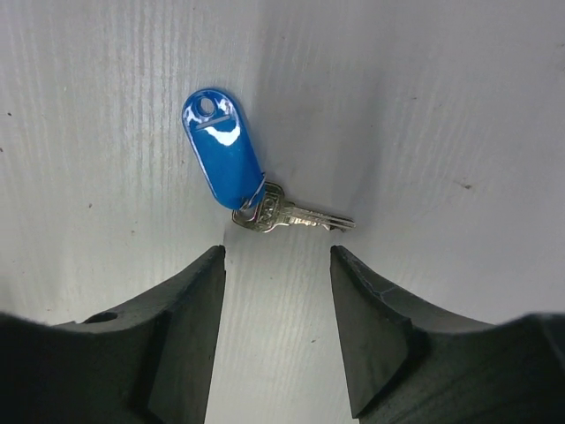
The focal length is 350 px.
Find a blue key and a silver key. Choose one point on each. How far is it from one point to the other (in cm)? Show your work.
Blue key: at (213, 118), depth ~ 12.4 cm
Silver key: at (274, 211), depth ~ 14.4 cm
Gap across the image ~ 4.0 cm
Depth gap = 14.4 - 12.4 = 2.0 cm
Distance = sqrt(gap across the image**2 + depth gap**2) = sqrt(4.0**2 + 2.0**2) = 4.5 cm
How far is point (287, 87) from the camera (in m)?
0.123
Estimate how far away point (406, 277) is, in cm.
16.4
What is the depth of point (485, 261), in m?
0.159
